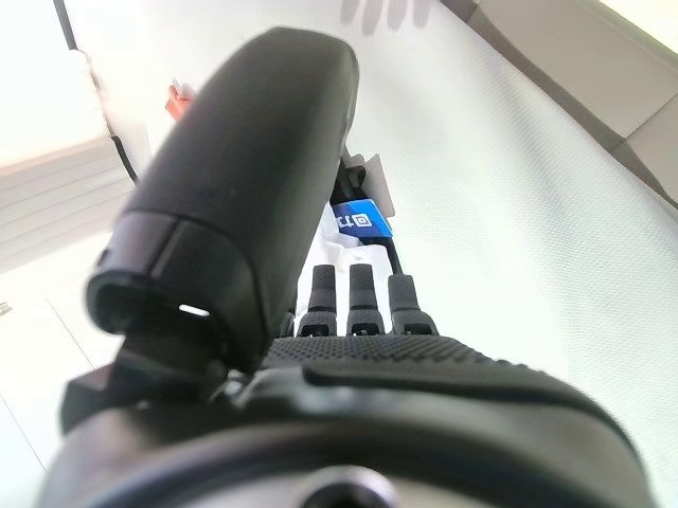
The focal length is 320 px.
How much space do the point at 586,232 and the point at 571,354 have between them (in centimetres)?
12.2

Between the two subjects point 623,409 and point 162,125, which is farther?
point 162,125

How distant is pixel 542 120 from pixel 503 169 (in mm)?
68

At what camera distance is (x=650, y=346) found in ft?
0.979

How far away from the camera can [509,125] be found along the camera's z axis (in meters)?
0.338

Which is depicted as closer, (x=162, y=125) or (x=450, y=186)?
(x=450, y=186)

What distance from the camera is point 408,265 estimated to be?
38.8cm

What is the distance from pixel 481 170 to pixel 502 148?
3.0 cm

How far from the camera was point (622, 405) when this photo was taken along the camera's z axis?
311mm

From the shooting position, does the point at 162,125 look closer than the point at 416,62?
No

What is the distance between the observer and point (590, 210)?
315 mm

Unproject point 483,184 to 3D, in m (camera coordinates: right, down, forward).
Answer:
(0.177, -0.069, 0.338)

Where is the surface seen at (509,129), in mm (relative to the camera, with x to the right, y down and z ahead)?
(203, -126, 337)

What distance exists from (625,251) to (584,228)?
0.042 metres

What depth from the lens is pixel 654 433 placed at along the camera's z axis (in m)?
0.302

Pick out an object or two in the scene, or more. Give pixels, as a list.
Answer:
- tag [357,216]

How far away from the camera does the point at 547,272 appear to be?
32.1cm

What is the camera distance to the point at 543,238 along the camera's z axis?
321mm
